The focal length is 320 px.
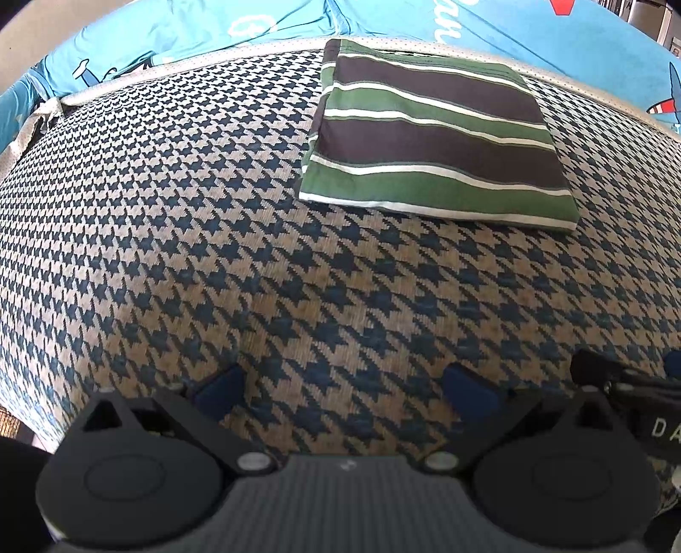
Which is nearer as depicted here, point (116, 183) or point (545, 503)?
point (545, 503)

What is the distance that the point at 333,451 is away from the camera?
13.3cm

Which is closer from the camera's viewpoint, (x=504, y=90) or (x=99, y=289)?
(x=99, y=289)

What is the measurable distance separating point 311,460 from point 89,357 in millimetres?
187

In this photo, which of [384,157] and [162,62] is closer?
[384,157]

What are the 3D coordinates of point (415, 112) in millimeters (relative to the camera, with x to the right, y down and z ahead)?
(50, -136, 205)

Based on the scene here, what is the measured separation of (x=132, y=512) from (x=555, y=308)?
0.207 meters

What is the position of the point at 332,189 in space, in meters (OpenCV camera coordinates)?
(-0.010, -0.064, 0.187)

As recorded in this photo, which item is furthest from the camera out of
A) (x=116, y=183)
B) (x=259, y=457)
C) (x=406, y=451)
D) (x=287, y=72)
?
(x=287, y=72)

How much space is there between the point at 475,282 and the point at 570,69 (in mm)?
454

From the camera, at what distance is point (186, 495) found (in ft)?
0.148

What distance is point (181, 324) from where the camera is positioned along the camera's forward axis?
165 millimetres

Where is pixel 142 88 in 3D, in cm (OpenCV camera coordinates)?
(-32.5, -32.5, 34.4)

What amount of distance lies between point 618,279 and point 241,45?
21.91 inches

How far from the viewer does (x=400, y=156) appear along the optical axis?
0.192 metres

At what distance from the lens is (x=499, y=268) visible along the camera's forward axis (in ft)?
0.581

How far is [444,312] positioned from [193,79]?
446 mm

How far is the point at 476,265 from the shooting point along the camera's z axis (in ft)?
0.589

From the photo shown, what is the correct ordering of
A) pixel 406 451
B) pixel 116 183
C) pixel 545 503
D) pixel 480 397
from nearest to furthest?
pixel 545 503
pixel 480 397
pixel 406 451
pixel 116 183

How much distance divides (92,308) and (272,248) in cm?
14.2

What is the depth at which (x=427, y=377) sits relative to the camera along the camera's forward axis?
148 mm

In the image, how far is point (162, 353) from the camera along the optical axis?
0.513ft

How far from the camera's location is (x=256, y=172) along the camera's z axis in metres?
0.229
